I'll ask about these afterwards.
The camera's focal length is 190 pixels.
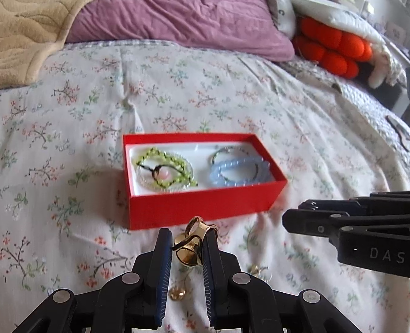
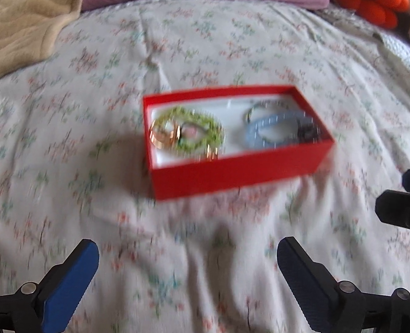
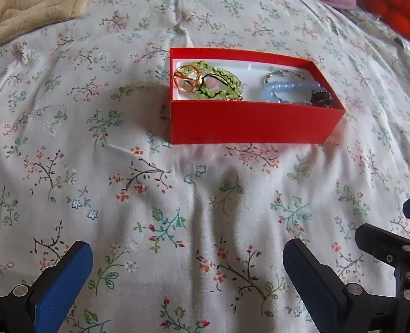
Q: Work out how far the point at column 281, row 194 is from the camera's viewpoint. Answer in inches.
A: 8.0
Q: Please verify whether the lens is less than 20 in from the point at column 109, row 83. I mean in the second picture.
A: yep
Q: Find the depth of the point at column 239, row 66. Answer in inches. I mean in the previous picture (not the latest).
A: 13.3
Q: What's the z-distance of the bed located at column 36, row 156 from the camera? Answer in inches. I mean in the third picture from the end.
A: 9.8
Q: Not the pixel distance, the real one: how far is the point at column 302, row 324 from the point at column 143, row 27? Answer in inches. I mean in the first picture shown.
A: 28.1
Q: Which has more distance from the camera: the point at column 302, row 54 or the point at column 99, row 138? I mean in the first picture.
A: point at column 302, row 54
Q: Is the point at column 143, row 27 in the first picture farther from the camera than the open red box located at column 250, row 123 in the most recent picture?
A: yep
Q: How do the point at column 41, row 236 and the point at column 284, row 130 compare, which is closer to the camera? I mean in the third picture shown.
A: point at column 41, row 236
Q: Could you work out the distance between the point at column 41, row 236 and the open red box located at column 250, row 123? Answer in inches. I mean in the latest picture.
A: 8.7
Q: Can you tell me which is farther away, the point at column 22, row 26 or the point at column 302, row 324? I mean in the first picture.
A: point at column 22, row 26
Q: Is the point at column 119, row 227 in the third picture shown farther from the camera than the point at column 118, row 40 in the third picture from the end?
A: nope
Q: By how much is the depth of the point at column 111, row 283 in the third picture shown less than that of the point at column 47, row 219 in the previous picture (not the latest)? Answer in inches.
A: 1.7
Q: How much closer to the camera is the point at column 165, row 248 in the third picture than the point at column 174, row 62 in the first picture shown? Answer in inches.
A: 11.7
